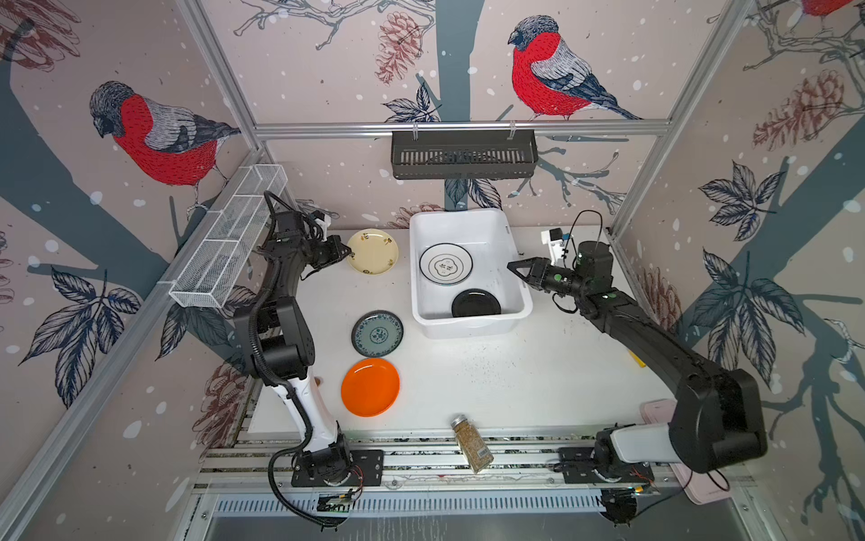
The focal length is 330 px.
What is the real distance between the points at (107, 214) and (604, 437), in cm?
101.9
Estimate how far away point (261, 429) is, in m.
0.815
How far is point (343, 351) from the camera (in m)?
0.938
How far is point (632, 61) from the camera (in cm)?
83.5
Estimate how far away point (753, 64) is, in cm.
69.9
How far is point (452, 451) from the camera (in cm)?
78.0
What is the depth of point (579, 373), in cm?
88.9
